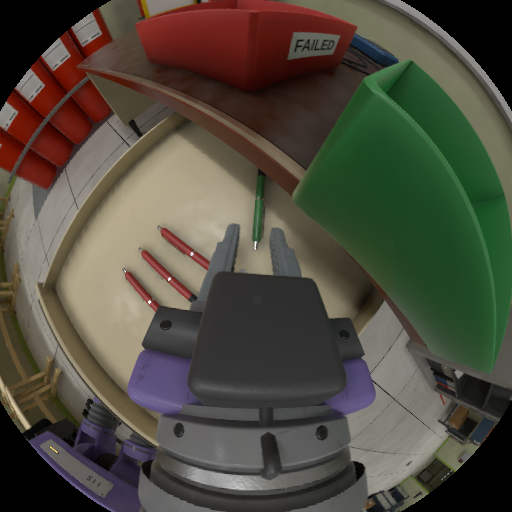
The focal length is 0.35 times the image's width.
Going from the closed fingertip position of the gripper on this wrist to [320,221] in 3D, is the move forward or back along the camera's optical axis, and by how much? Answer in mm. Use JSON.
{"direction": "back", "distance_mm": 65}

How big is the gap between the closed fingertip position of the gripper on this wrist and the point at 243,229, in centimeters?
3.6

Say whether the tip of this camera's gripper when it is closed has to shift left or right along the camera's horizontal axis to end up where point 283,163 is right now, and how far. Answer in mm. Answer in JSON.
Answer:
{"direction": "right", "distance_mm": 21}

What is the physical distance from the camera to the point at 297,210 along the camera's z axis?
206mm

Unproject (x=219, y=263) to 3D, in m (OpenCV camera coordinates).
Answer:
(-0.022, 0.005, 0.106)

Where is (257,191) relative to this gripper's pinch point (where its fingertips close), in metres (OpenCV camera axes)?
(0.003, -0.053, 0.028)

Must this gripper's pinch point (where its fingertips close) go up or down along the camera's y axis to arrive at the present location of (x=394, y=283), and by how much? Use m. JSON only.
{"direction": "down", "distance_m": 0.039}

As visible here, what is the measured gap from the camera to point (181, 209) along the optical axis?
19.7 centimetres

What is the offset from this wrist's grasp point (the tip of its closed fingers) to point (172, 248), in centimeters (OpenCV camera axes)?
(-9.7, 1.2, 2.5)

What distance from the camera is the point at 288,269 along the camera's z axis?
108mm

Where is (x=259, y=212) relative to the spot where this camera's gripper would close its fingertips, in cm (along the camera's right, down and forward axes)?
(0.5, -2.7, 2.5)

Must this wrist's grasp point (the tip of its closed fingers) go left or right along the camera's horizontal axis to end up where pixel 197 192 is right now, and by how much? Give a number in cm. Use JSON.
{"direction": "left", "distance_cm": 7.1}

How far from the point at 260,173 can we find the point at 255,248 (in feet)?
0.30

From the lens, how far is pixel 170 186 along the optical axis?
19.9 centimetres

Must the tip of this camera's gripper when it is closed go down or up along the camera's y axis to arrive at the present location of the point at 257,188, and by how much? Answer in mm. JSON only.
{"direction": "up", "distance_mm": 57}

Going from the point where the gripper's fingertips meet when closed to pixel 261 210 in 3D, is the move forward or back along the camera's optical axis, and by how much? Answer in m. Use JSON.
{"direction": "forward", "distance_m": 0.026}

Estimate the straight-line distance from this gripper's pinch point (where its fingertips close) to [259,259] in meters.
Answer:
0.04

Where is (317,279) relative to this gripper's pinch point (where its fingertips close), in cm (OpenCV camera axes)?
(7.4, 4.9, 3.3)
